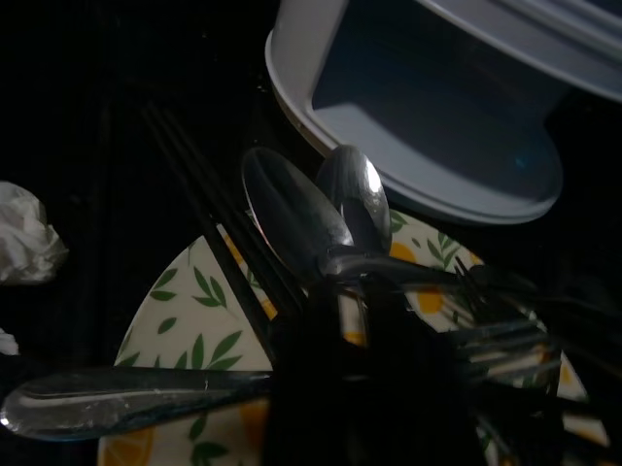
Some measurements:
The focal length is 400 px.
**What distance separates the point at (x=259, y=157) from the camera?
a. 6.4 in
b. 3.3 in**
a. 6.4 in

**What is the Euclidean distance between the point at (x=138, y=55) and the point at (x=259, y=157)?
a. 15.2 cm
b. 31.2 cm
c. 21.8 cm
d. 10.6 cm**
a. 15.2 cm

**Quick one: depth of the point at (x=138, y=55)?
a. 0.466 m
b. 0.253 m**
b. 0.253 m

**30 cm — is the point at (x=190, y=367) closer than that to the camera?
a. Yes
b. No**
a. Yes

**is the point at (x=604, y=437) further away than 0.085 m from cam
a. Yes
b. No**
a. Yes

